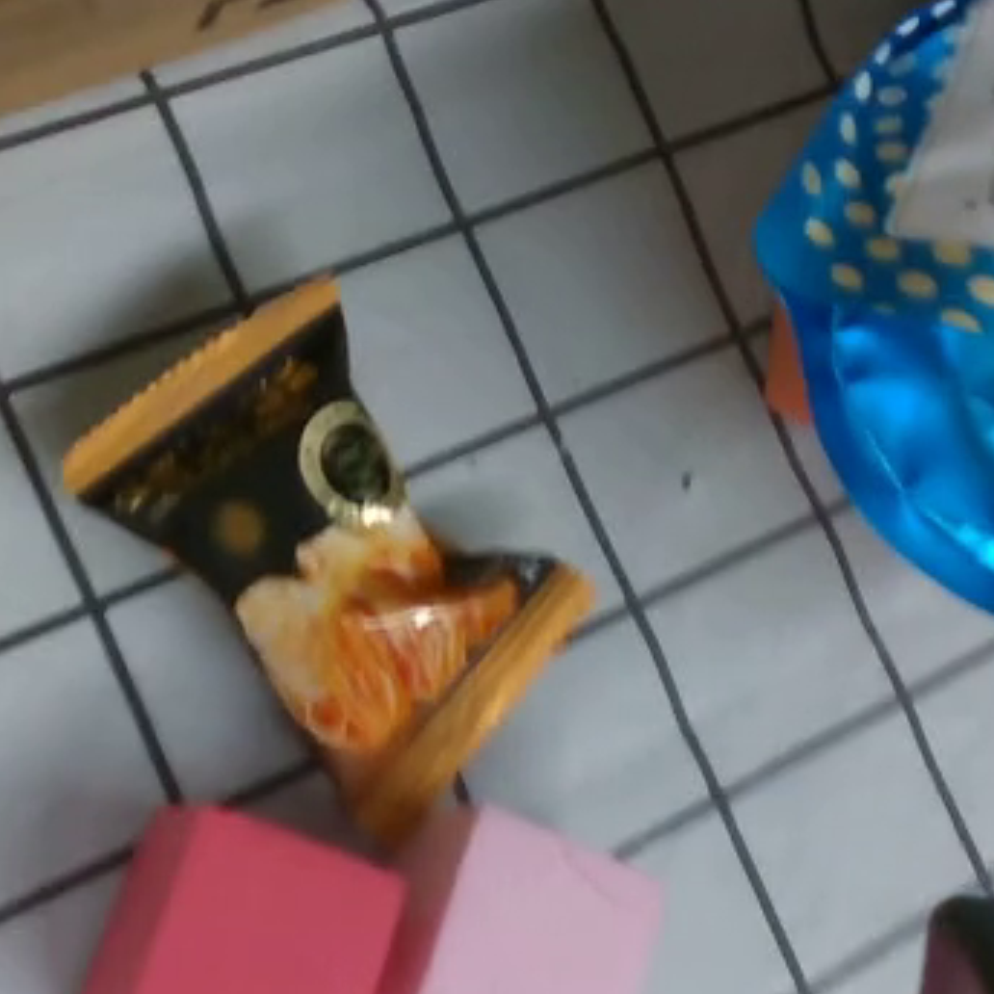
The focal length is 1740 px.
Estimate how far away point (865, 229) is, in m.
0.281
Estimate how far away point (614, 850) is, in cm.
32.3
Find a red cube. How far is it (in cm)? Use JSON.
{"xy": [244, 952], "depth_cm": 25.9}
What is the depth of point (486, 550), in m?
0.320
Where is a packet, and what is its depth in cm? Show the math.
Position in the image: (397, 642)
Opposite edges: (180, 361), (495, 723)
Size in the image = √((495 − 180)² + (723 − 361)²) = 480 px
Real size ≈ 7.9 cm
Distance from the camera = focal length × real size ÷ size in the image = 1740 × 7.9 ÷ 480 = 28.6 cm
